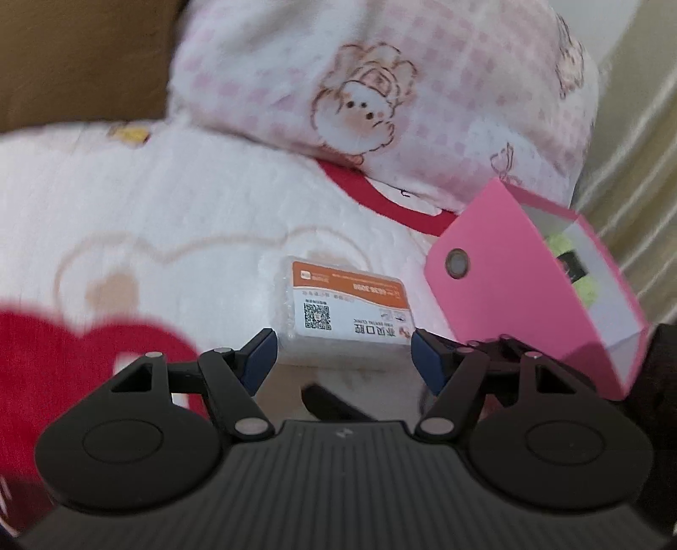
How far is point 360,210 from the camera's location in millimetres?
293

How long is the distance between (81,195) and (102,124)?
0.087m

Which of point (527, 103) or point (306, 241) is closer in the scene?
point (306, 241)

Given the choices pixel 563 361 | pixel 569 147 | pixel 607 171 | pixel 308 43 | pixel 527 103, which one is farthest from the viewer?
pixel 607 171

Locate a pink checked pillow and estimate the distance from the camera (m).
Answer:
[423,105], 0.300 m

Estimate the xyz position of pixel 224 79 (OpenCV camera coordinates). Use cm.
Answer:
(-10.1, -15.6, 22.8)

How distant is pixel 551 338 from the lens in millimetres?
176

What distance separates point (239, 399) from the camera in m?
0.071

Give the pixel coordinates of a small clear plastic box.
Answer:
[347,305]

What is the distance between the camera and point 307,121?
27.0 centimetres

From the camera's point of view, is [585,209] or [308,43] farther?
[585,209]

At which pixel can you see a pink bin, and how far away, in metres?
(507,288), 0.209 metres

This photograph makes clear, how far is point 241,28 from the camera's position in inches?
8.19

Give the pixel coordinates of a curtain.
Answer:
[635, 148]

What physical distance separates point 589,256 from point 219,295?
470 millimetres

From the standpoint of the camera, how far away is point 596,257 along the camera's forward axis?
347 millimetres

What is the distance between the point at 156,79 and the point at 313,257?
0.212 meters

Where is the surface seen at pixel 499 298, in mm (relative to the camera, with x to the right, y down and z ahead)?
(118, 28, 215)

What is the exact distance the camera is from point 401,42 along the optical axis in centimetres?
25.7

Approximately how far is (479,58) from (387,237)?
23.9 cm

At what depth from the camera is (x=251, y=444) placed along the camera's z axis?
0.054m
